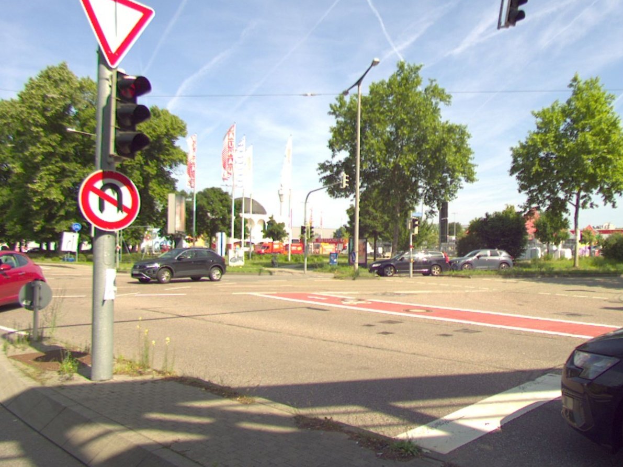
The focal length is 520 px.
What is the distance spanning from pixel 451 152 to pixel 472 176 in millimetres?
3001

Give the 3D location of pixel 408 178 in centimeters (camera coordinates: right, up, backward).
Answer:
(717, 399, -3790)

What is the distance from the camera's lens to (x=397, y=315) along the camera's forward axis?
40.3 feet

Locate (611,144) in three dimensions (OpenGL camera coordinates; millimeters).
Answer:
(22010, 6384, -35982)

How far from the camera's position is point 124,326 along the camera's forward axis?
34.8 ft

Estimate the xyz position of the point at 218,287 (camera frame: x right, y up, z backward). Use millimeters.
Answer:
(-3728, -2155, -22097)

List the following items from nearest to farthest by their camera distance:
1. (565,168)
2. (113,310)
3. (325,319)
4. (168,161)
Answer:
(325,319)
(113,310)
(565,168)
(168,161)

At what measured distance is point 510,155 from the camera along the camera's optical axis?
39.4 metres

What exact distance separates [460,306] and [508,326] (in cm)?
426

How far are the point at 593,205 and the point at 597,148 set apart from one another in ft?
27.8

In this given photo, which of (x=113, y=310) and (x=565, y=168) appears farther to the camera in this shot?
(x=565, y=168)

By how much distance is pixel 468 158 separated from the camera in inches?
1443

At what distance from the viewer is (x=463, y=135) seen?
34.3 m

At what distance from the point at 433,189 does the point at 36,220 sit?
45885mm

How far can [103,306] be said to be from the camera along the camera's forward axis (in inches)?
579

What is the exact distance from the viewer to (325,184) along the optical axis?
3747 cm

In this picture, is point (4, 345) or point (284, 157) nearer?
point (4, 345)

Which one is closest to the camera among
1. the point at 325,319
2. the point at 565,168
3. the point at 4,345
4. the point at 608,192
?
the point at 4,345

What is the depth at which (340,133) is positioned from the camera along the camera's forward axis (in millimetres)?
36027

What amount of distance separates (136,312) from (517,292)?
1395 centimetres

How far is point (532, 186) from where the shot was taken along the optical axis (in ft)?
137

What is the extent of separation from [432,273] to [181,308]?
1854 centimetres

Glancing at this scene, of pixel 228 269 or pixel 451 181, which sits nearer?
pixel 228 269
